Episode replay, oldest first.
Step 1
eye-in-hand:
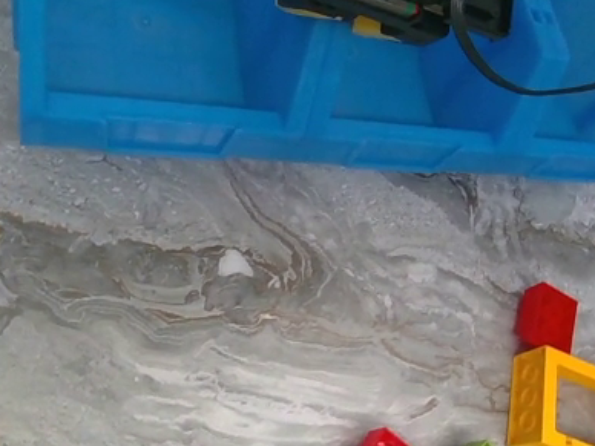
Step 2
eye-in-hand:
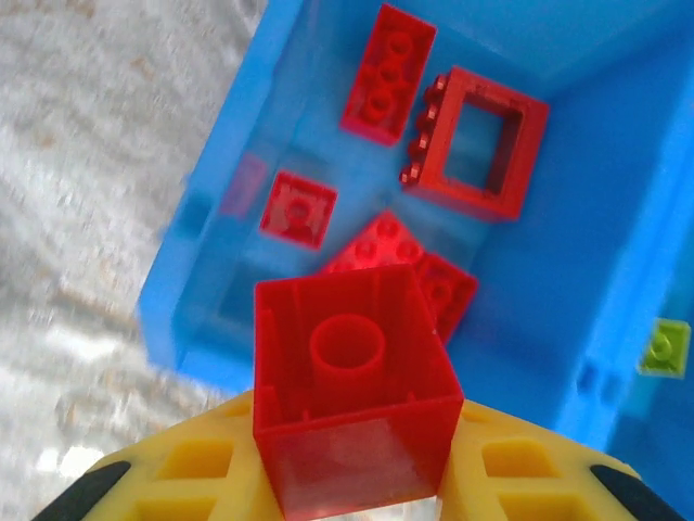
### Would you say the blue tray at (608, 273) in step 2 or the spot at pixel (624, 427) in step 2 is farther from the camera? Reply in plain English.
My answer is the spot at pixel (624, 427) in step 2.

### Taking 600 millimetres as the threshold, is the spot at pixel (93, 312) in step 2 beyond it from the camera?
No

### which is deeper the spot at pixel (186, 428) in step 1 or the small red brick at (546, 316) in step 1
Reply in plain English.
The small red brick at (546, 316) in step 1 is further away.

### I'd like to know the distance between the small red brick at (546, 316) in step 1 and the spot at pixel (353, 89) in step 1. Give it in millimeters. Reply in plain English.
That's roughly 202 millimetres.

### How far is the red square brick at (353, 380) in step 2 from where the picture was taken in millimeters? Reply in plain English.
Roughly 69 millimetres from the viewpoint.

